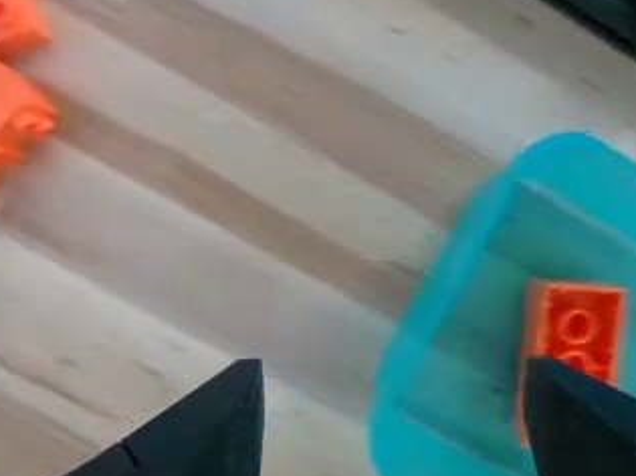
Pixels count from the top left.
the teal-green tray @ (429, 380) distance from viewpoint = 27 cm
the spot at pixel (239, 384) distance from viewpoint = 9 cm
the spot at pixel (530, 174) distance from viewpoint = 26 cm
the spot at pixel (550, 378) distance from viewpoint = 9 cm
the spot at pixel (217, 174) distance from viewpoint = 26 cm
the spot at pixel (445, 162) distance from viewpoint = 27 cm
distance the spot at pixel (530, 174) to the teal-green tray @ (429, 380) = 9 cm
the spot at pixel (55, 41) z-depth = 26 cm
